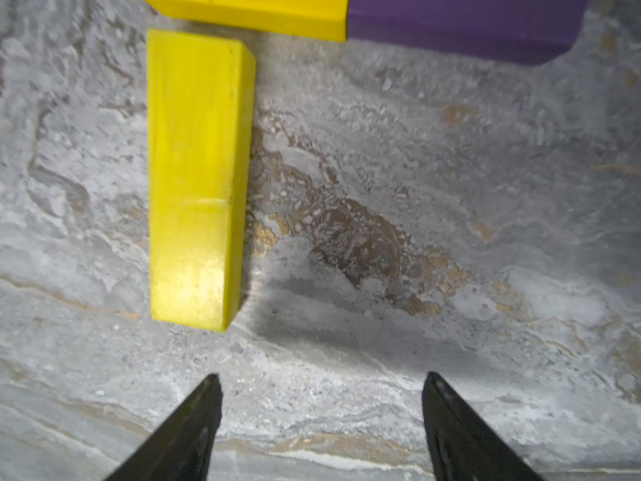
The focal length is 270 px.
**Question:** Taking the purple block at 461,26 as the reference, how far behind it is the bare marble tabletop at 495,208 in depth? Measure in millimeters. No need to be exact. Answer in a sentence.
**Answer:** The gap is 25 mm.

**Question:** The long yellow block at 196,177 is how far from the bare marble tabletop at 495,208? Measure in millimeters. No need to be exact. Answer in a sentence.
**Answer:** The distance is about 104 mm.

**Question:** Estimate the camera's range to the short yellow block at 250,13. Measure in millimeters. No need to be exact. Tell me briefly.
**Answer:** Roughly 78 mm.

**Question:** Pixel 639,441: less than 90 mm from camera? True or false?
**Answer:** False.

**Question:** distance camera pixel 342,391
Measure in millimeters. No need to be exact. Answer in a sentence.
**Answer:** I'd say 122 mm.

